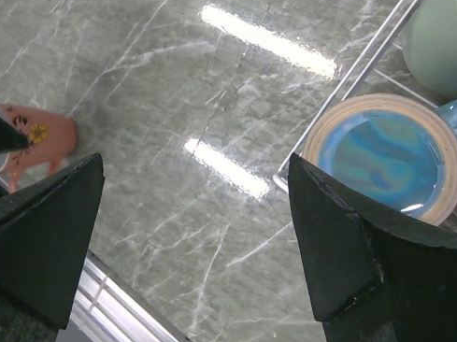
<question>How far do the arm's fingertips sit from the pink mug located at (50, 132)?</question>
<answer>35.5 centimeters</answer>
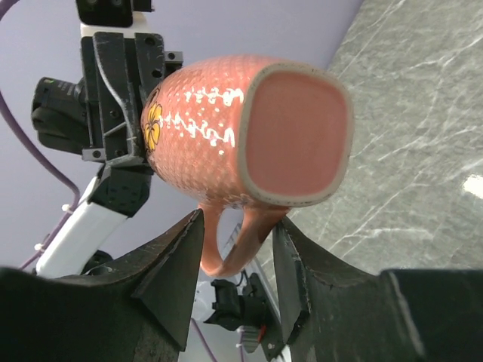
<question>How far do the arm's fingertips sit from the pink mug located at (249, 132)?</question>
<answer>6.7 centimeters</answer>
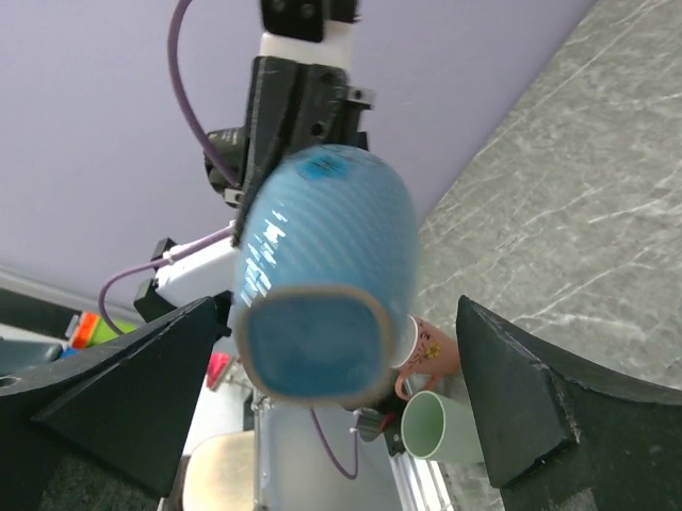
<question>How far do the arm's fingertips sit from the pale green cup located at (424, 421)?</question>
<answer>44.5 centimeters</answer>
